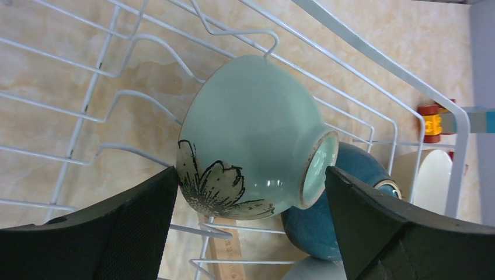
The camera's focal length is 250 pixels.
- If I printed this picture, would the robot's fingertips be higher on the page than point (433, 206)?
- Yes.
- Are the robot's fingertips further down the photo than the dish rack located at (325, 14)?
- Yes.
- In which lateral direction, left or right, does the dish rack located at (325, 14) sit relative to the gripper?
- Relative to my fingers, the dish rack is on my right.
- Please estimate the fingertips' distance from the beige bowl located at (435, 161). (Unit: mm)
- The beige bowl sits 334 mm from the gripper's fingertips.
